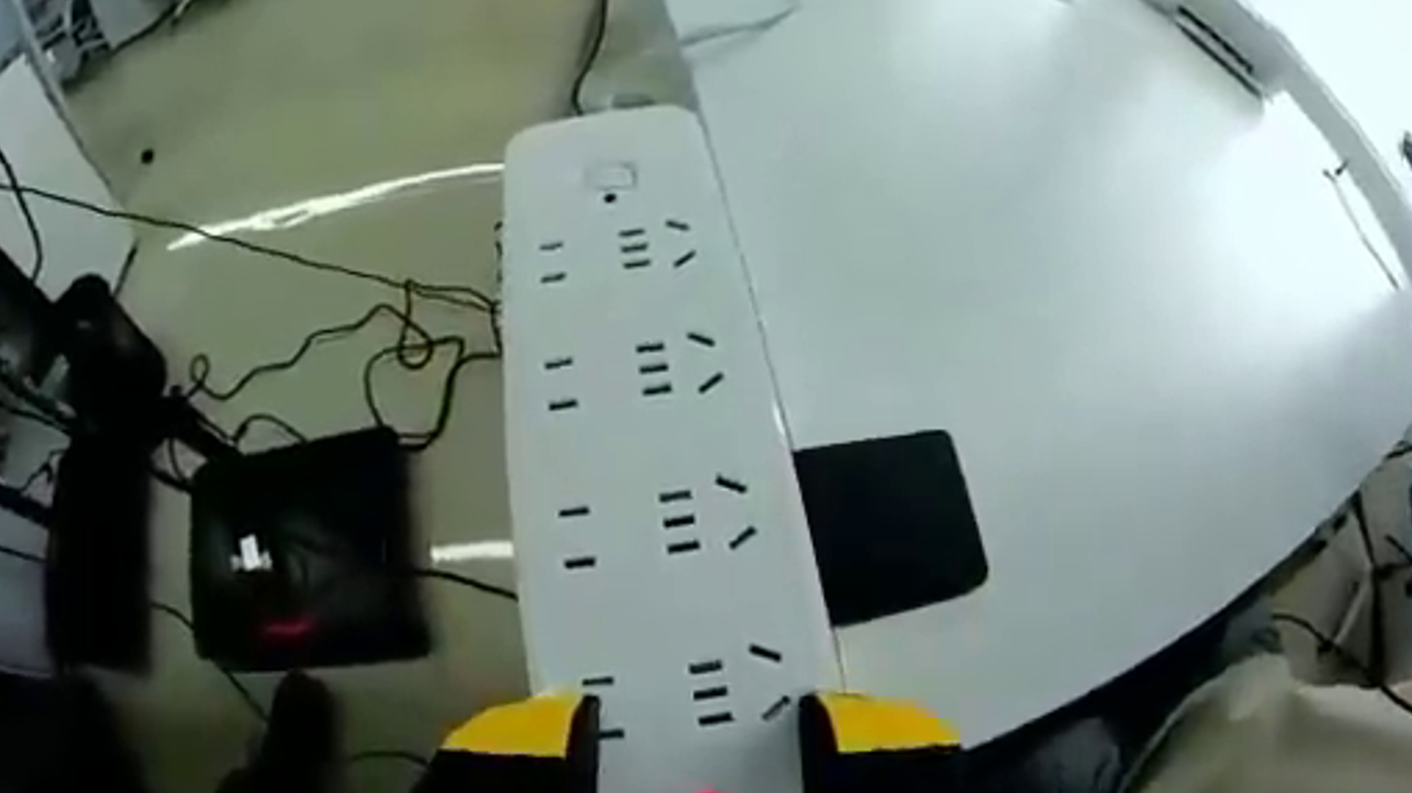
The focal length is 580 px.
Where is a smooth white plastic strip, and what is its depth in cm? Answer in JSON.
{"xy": [644, 458], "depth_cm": 14.6}
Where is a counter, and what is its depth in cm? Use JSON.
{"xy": [1066, 264], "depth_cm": 21.4}
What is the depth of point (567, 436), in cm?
14.8
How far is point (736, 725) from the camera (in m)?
0.121
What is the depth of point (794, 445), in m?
0.165
